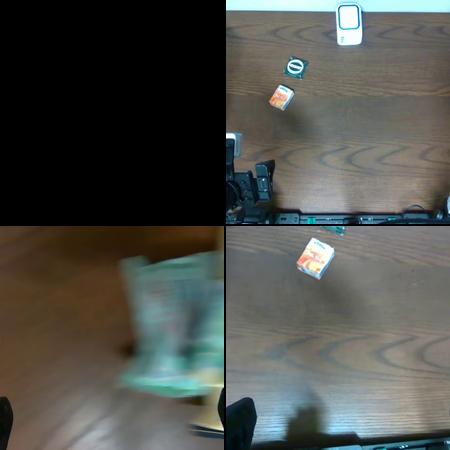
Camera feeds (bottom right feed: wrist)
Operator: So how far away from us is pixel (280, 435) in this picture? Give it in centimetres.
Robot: roughly 37.1 cm
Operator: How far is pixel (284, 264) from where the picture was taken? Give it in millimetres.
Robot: roughly 439 mm
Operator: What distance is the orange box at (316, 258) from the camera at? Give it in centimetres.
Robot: roughly 42.0 cm
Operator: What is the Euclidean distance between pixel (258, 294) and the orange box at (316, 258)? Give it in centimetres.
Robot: roughly 13.8 cm
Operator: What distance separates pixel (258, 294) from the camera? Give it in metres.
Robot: roughly 0.419 m
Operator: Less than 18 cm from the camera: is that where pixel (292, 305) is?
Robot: no
